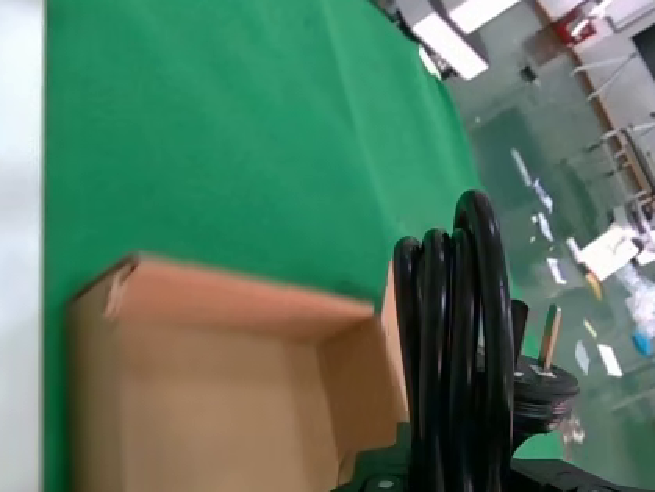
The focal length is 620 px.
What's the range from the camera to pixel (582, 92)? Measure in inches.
230.9
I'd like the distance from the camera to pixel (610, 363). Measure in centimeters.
347.9
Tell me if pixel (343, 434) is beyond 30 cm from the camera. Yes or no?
Yes.
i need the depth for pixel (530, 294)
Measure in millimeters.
2983
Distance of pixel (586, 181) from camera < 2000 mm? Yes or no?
No.
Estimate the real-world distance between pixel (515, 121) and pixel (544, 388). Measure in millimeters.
4160
